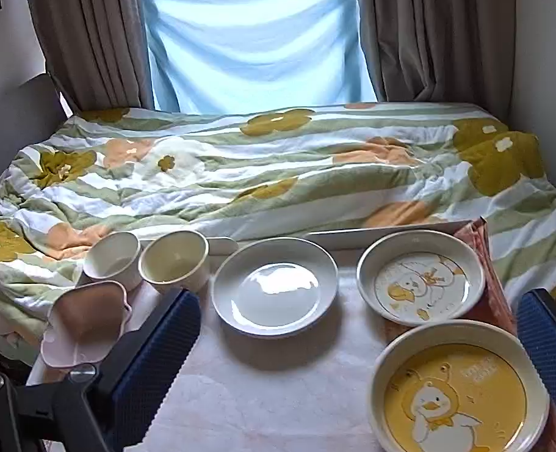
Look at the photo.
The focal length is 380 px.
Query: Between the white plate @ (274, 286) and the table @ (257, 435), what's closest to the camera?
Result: The table
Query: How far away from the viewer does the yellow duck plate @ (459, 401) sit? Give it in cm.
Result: 34.0cm
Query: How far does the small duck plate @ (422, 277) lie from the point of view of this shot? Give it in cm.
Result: 50.0cm
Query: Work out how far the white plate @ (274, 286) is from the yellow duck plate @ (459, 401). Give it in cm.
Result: 30.1cm
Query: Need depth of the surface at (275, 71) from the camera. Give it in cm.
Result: 160.0cm
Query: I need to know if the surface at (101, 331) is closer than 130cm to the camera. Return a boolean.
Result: True
